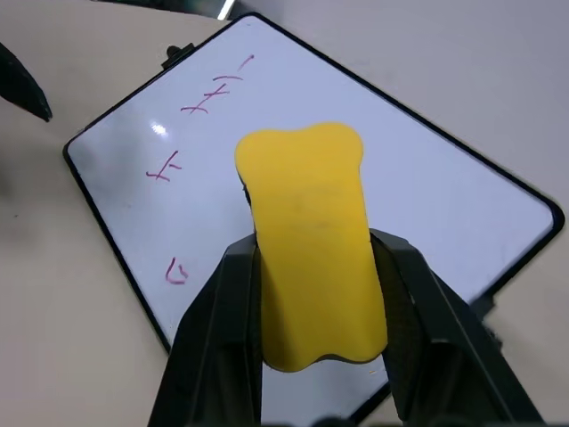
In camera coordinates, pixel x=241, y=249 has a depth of 9 centimeters.
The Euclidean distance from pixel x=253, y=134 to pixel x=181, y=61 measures 22 centimeters.
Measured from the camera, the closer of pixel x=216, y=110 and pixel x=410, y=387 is pixel x=410, y=387.
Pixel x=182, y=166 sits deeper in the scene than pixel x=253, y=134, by 13 centimeters.
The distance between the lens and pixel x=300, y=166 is 10 centimeters.
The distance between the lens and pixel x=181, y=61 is 28 centimeters.
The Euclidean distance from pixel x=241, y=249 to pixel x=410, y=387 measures 5 centimeters.
